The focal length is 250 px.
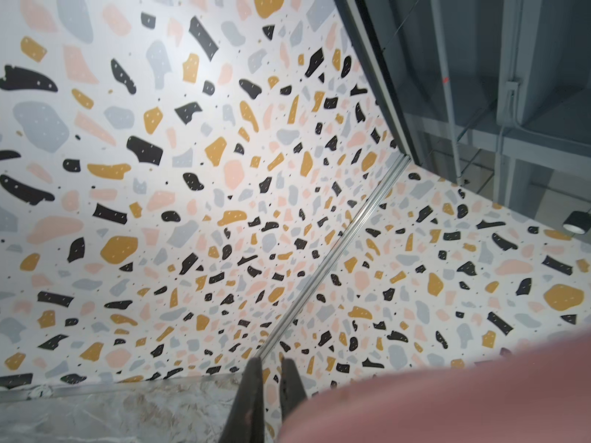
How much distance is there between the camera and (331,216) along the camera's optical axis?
82.1 centimetres

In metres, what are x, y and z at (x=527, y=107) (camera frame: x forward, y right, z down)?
(2.378, 1.989, -0.919)

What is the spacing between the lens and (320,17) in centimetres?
51.1

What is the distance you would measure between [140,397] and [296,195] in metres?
0.626

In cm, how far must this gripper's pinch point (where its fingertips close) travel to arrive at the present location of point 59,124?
44.0

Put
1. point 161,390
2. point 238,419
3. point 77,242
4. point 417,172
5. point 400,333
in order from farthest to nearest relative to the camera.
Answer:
point 417,172 → point 400,333 → point 161,390 → point 77,242 → point 238,419

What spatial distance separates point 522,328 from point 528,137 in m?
2.613

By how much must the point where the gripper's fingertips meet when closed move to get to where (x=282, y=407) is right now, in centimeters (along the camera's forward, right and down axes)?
(-1.5, 0.4, 0.0)

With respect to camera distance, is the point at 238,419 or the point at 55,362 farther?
the point at 55,362

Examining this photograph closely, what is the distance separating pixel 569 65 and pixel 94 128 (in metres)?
3.404

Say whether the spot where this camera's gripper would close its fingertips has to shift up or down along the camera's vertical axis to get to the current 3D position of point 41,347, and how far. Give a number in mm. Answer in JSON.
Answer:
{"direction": "down", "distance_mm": 178}

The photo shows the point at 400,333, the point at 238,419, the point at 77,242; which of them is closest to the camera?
the point at 238,419

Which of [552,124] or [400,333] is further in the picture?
[552,124]

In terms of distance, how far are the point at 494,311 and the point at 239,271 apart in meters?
0.671

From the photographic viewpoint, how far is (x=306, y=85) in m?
0.556

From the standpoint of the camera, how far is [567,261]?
2.121 feet

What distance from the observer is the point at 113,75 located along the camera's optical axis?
0.344m

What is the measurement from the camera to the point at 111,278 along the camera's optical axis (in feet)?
1.535

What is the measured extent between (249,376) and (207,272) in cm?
57.7

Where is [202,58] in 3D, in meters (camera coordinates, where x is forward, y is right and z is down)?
(0.407, -0.155, -0.249)

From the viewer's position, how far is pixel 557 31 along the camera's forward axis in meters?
2.002

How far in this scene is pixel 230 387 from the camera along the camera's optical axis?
2.623 ft

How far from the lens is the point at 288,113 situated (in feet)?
1.833

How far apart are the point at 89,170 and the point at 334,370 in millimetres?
815

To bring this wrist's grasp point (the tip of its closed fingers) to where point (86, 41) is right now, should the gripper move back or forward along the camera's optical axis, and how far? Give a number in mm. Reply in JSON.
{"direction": "forward", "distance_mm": 221}

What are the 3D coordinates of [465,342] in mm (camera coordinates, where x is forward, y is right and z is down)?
(676, 441, 298)

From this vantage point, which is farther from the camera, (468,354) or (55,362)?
(468,354)
